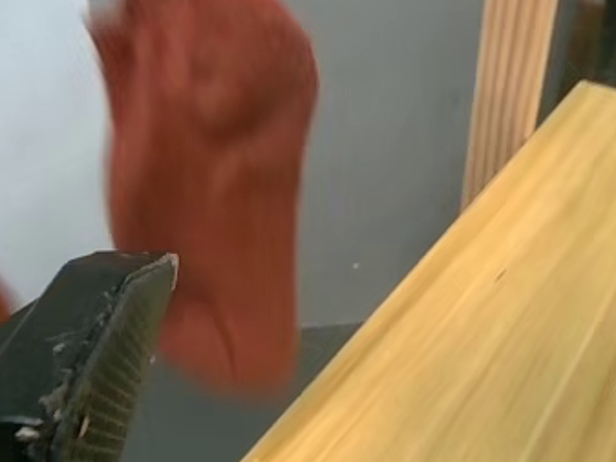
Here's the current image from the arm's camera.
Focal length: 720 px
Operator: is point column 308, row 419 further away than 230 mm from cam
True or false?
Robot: True
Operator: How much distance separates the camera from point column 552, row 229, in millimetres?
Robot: ~422 mm
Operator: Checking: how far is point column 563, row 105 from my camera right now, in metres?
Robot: ~0.540 m
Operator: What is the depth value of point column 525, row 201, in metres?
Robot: ~0.447 m
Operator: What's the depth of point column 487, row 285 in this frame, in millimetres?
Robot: ~400 mm
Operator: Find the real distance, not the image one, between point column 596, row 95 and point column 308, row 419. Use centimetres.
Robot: ~34.6 cm
